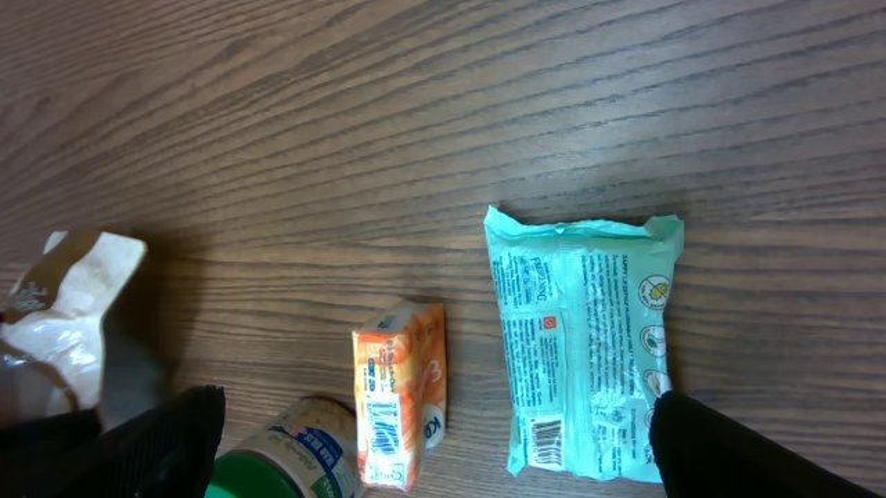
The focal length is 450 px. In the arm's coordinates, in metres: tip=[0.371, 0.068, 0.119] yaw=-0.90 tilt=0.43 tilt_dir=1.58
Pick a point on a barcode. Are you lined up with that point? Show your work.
Barcode: at (546, 429)
Where the gripper would land: (521, 293)
Error right in the picture: about 0.012 m
Error up in the picture: about -0.062 m
Picture right, in the arm's axes = (cos(yaw), sin(yaw)) = (cos(-0.90), sin(-0.90)) = (0.622, -0.783)
Picture up, in the arm's axes = (-sin(yaw), cos(yaw)) = (0.783, 0.622)
Move = error right * picture right + error up * picture up = 0.012 * (0.622, -0.783) + (-0.062) * (0.783, 0.622) = (-0.041, -0.048) m
Goal = tip + move = (0.371, 0.068) + (-0.041, -0.048) = (0.330, 0.020) m
Length of the move = sqrt((-0.041)^2 + (-0.048)^2) = 0.063 m
Lined up (within 0.02 m)? 0.063 >= 0.02, so no
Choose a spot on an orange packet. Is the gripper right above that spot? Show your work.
Orange packet: at (402, 338)
Where the gripper would land: (521, 293)
Error right in the picture: about -0.046 m
Error up in the picture: about -0.019 m
Picture right, in the arm's axes = (cos(yaw), sin(yaw)) = (cos(-0.90), sin(-0.90)) = (0.622, -0.783)
Picture up, in the arm's axes = (-sin(yaw), cos(yaw)) = (0.783, 0.622)
Move = error right * picture right + error up * picture up = -0.046 * (0.622, -0.783) + (-0.019) * (0.783, 0.622) = (-0.043, 0.024) m
Goal = tip + move = (0.371, 0.068) + (-0.043, 0.024) = (0.328, 0.092) m
Length of the move = sqrt((-0.043)^2 + 0.024^2) = 0.049 m
Lined up (within 0.02 m)? 0.049 >= 0.02, so no
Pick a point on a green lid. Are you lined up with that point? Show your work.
Green lid: at (251, 472)
Where the gripper would land: (521, 293)
Error right in the picture: about -0.111 m
Error up in the picture: about -0.085 m
Picture right, in the arm's axes = (cos(yaw), sin(yaw)) = (cos(-0.90), sin(-0.90)) = (0.622, -0.783)
Picture up, in the arm's axes = (-sin(yaw), cos(yaw)) = (0.783, 0.622)
Move = error right * picture right + error up * picture up = -0.111 * (0.622, -0.783) + (-0.085) * (0.783, 0.622) = (-0.136, 0.034) m
Goal = tip + move = (0.371, 0.068) + (-0.136, 0.034) = (0.235, 0.102) m
Length of the move = sqrt((-0.136)^2 + 0.034^2) = 0.140 m
Lined up (within 0.02 m)? 0.140 >= 0.02, so no
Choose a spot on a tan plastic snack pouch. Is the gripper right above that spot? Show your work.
Tan plastic snack pouch: at (65, 291)
Where the gripper would land: (521, 293)
Error right in the picture: about -0.253 m
Error up in the picture: about -0.018 m
Picture right, in the arm's axes = (cos(yaw), sin(yaw)) = (cos(-0.90), sin(-0.90)) = (0.622, -0.783)
Picture up, in the arm's axes = (-sin(yaw), cos(yaw)) = (0.783, 0.622)
Move = error right * picture right + error up * picture up = -0.253 * (0.622, -0.783) + (-0.018) * (0.783, 0.622) = (-0.171, 0.187) m
Goal = tip + move = (0.371, 0.068) + (-0.171, 0.187) = (0.200, 0.255) m
Length of the move = sqrt((-0.171)^2 + 0.187^2) = 0.253 m
Lined up (within 0.02 m)? 0.253 >= 0.02, so no
